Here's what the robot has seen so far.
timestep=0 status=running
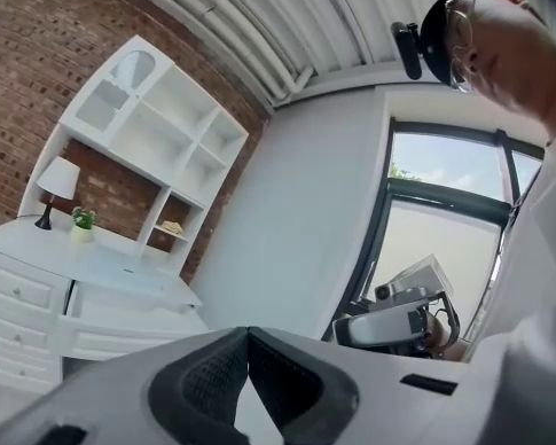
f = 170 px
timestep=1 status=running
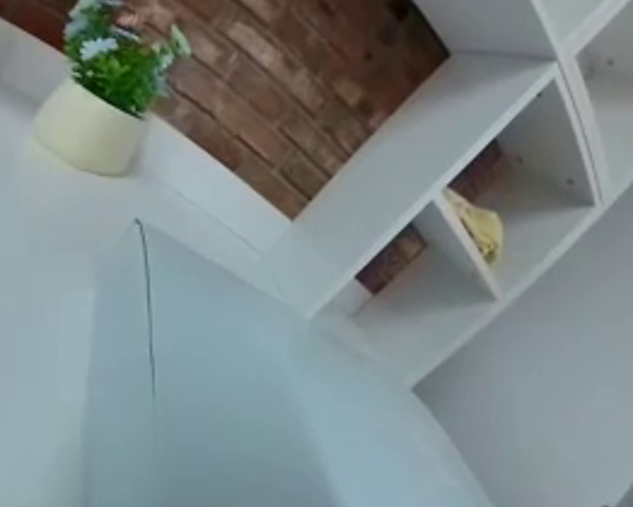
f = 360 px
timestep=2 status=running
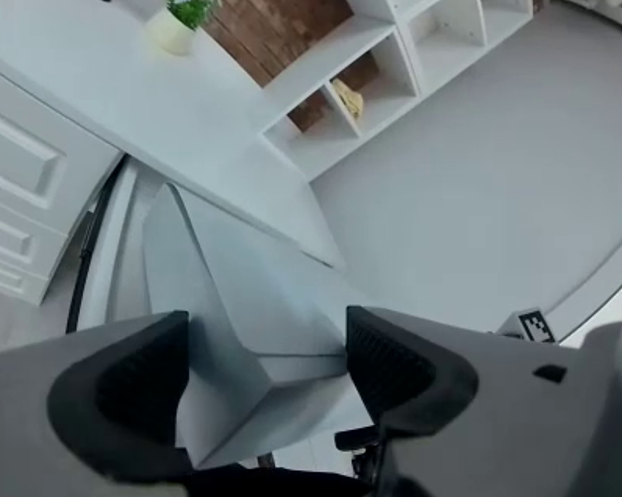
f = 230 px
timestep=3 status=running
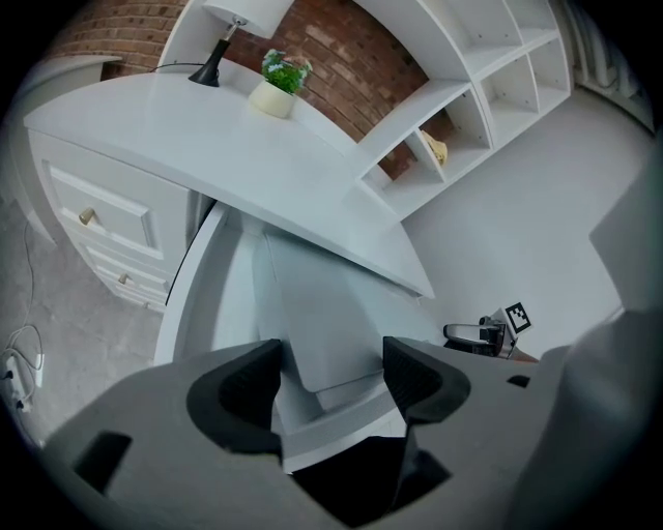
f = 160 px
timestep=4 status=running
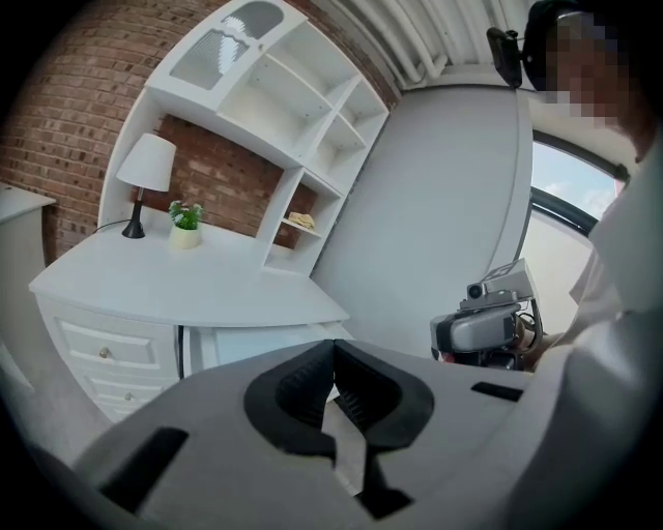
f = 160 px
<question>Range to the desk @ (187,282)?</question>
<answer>35.8 cm.</answer>
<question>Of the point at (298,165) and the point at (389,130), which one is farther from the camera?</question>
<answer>The point at (389,130).</answer>
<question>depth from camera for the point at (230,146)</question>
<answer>60.2 cm.</answer>
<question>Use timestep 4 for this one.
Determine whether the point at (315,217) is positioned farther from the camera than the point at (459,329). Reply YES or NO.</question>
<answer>YES.</answer>
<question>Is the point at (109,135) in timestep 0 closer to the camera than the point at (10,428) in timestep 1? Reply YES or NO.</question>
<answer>NO.</answer>
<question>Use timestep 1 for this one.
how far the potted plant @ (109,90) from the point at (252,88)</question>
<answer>32.7 cm.</answer>
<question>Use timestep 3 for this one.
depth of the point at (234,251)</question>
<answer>23.3 cm.</answer>
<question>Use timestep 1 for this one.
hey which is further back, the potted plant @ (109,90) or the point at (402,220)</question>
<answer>The point at (402,220).</answer>
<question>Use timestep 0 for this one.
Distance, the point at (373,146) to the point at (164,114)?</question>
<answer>137.7 cm.</answer>
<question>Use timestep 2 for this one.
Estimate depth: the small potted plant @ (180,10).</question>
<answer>29.3 cm.</answer>
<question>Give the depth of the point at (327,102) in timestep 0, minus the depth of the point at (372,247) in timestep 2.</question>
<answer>44.9 cm.</answer>
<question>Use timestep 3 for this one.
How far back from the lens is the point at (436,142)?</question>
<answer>40.3 cm.</answer>
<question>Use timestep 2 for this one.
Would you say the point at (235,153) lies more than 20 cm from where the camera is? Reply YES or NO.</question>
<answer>YES.</answer>
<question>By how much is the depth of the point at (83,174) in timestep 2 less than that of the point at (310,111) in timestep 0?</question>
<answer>133.7 cm.</answer>
